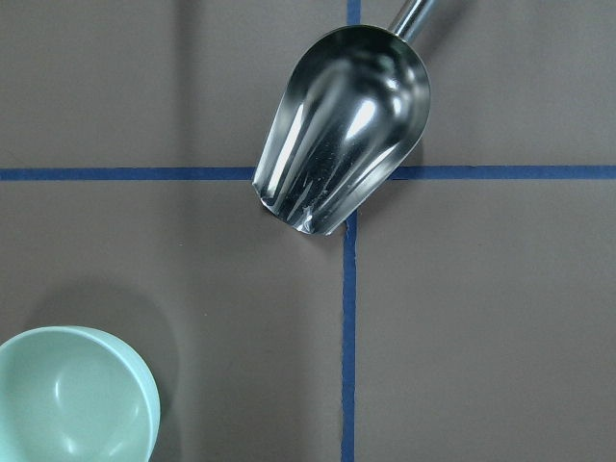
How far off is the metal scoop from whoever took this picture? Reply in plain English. That's 313mm.
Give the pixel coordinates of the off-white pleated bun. This photo doesn't show any off-white pleated bun.
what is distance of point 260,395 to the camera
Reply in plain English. Roughly 348mm from the viewpoint.
